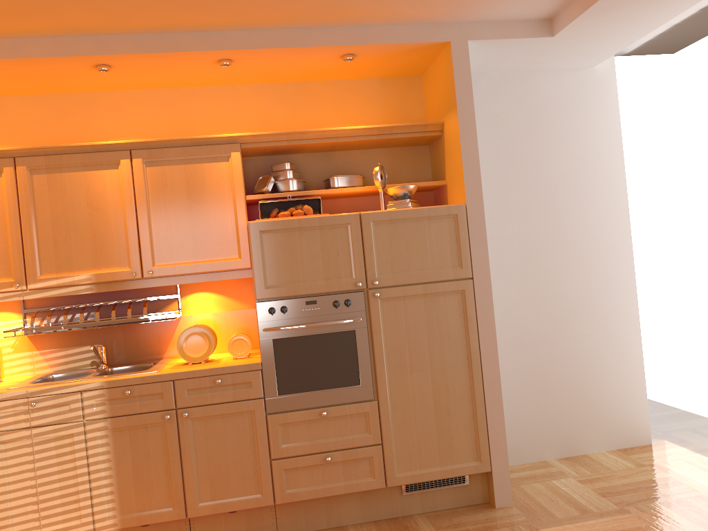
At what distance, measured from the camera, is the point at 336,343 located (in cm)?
328

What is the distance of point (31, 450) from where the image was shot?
304cm

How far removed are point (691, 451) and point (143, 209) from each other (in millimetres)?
3728

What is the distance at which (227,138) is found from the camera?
3464mm

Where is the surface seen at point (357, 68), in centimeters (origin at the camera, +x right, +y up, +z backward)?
(2, 119, -372)

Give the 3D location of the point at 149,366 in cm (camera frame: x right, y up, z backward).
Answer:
(-118, -58, -355)

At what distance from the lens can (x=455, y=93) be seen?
3403 millimetres

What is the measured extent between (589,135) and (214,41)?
2.53m

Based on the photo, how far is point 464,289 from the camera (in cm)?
339

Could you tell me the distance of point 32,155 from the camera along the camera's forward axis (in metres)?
3.32

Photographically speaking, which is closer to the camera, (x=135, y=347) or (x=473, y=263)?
(x=473, y=263)

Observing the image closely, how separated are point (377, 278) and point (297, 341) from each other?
545 millimetres

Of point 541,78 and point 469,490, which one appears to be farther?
point 541,78

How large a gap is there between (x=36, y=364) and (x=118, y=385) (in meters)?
0.84

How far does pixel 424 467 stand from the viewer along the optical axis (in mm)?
3346

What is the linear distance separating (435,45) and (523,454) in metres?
2.65

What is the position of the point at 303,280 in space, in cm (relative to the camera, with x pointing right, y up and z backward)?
(-27, -8, -326)

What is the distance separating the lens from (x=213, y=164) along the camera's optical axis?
3.46 meters

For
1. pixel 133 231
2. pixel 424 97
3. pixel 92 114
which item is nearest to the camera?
pixel 133 231

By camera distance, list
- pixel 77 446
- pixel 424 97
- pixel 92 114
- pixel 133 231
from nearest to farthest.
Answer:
pixel 77 446 → pixel 133 231 → pixel 92 114 → pixel 424 97

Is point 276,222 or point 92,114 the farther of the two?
point 92,114

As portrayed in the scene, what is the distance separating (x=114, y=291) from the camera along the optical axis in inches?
145

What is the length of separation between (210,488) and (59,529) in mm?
747
